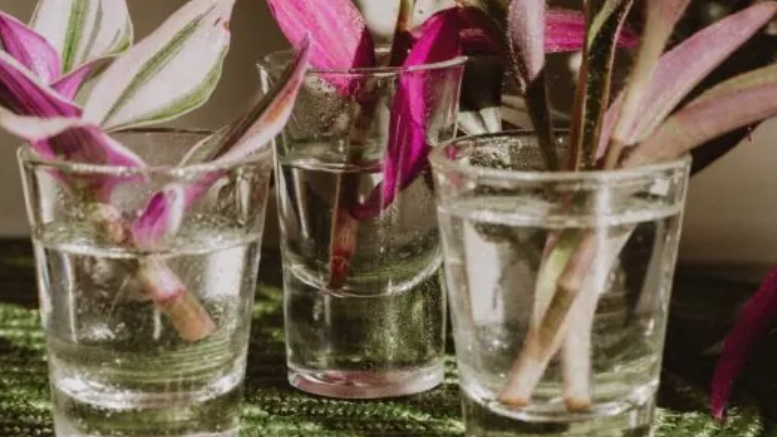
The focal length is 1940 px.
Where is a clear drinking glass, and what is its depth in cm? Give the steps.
Position in the image: (363, 229)
Endpoints: (360, 396), (366, 72)
Span in pixels = sqrt((366 - 360)^2 + (396 - 72)^2) = 324 px
Actual span ≈ 7.4 cm
Depth = focal length * actual span / span in pixels = 1940 * 7.4 / 324 = 44.3 cm
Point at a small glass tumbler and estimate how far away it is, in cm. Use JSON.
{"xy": [557, 302], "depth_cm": 38.5}
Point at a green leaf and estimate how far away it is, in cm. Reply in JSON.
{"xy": [603, 6], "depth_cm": 40.3}
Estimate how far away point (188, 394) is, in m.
0.399
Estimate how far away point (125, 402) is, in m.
0.397
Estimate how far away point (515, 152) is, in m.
0.426
